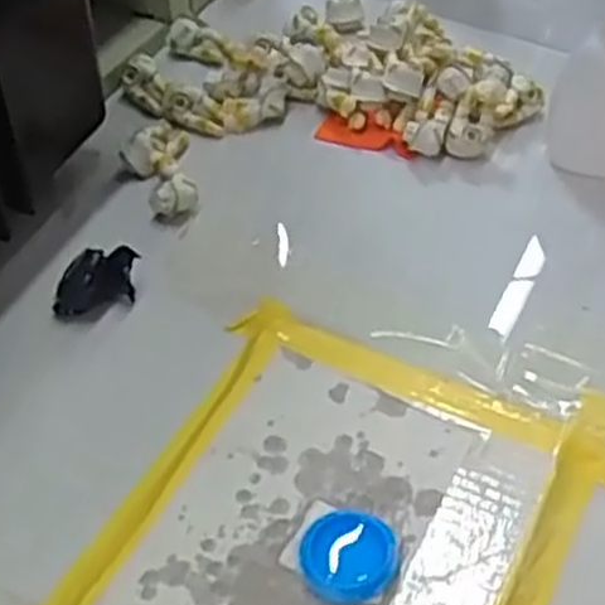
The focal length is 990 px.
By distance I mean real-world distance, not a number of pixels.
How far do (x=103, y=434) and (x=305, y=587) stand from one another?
0.303 feet

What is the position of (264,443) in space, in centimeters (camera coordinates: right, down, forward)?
(-1.2, 4.7, 34.0)

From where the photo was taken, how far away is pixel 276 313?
0.380m

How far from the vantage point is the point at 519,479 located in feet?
1.074

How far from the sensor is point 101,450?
0.348m

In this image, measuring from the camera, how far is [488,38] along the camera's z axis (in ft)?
1.700

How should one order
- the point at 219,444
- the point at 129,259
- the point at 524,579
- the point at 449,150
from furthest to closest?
the point at 449,150
the point at 129,259
the point at 219,444
the point at 524,579

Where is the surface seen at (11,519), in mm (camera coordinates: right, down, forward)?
(-90, 68, 328)

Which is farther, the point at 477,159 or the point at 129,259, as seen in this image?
the point at 477,159

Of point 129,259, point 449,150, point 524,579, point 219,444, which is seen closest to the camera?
point 524,579

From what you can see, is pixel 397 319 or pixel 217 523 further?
pixel 397 319

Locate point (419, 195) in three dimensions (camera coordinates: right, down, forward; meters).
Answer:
(0.051, -0.046, 0.428)

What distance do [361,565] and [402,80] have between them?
22.9cm

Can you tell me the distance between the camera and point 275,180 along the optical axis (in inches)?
17.25

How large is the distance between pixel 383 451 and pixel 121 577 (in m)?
0.091

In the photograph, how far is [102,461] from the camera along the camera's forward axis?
1.129 feet

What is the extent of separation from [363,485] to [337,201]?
142 millimetres

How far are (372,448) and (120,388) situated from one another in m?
0.094

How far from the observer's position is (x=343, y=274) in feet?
1.293

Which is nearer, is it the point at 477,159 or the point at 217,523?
the point at 217,523

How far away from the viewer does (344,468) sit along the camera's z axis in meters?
0.334

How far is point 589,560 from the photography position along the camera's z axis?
308 mm

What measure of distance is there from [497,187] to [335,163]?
7.4cm
